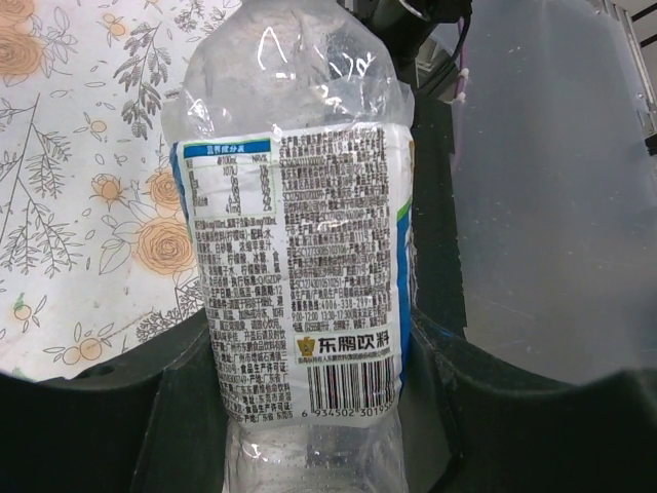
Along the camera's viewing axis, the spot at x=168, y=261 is 26.7 cm out.
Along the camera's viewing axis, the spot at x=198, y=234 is 9.3 cm out.
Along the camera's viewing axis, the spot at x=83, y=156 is 26.6 cm out.
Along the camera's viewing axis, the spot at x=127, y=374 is 7.3 cm out.
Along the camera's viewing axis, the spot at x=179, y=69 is 31.7 cm out.
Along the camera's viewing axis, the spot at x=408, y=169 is 9.4 cm out.
